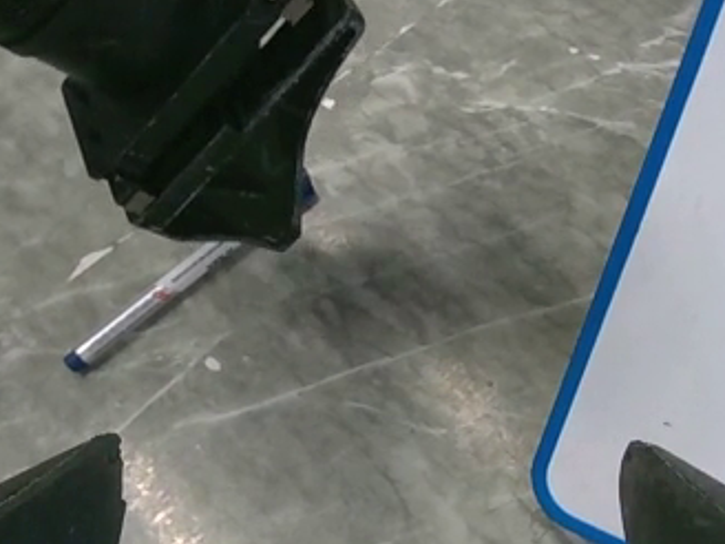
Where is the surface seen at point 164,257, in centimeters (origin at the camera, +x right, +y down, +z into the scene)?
(-9.4, -0.6, 42.1)

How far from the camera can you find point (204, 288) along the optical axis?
0.409 meters

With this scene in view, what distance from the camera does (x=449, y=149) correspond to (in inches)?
16.39

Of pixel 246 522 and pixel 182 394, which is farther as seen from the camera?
pixel 182 394

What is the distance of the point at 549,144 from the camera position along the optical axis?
0.407 m

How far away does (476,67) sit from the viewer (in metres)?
0.434

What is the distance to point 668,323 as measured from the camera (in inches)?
11.12

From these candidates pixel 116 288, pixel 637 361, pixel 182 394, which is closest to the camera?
pixel 637 361

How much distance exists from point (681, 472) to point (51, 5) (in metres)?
0.197

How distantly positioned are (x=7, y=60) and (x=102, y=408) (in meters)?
0.218

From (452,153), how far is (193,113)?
6.66 inches

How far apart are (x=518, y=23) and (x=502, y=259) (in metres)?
0.130

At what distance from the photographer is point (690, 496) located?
0.115 metres

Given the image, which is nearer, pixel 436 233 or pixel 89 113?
pixel 89 113

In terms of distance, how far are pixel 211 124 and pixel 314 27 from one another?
0.146 feet

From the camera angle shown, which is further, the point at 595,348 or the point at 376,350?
the point at 376,350

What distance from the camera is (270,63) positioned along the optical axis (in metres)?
0.280

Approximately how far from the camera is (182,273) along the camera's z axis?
41.3 centimetres

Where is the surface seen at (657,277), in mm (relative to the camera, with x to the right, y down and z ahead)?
(97, 2, 282)

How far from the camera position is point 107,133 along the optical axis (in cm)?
28.7

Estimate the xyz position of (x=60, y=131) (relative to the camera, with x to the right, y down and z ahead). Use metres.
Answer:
(-0.157, -0.072, 0.467)

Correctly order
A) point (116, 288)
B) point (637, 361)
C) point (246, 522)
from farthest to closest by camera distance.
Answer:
point (116, 288) > point (246, 522) > point (637, 361)

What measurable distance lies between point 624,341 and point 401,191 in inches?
6.02
